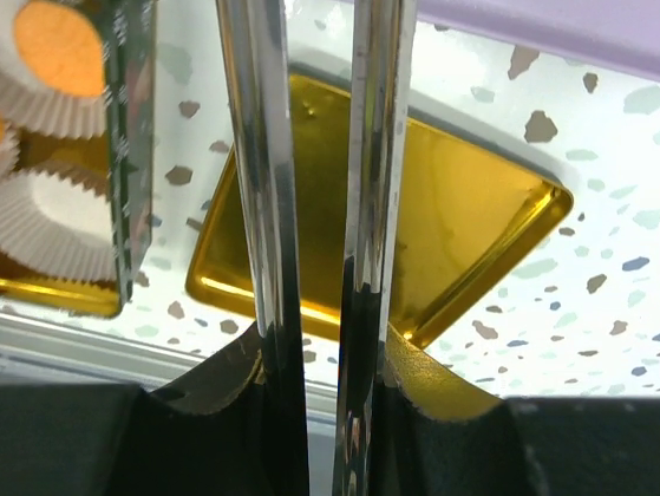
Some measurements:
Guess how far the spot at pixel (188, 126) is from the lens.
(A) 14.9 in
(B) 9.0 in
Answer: B
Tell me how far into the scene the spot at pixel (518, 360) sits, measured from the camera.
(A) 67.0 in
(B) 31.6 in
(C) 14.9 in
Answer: C
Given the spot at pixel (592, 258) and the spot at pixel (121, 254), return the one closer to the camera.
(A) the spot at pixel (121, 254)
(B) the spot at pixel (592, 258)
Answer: A
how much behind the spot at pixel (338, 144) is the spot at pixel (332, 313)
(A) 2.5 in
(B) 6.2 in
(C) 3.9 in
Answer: C
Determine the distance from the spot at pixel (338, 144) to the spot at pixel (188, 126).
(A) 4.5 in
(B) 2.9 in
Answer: B
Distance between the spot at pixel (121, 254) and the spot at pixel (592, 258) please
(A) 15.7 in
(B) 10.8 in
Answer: B
